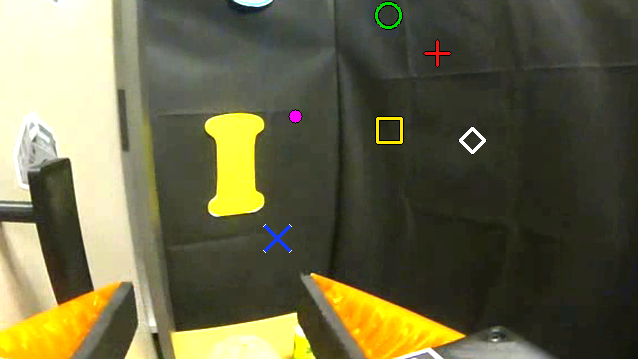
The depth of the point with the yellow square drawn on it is 103 cm.
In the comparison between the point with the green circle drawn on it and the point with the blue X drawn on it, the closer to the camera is the point with the green circle drawn on it.
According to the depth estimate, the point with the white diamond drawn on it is 81 cm from the camera.
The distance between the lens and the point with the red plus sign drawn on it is 83 cm.
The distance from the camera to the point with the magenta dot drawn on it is 110 cm.
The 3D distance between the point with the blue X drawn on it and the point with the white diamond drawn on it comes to 68 cm.
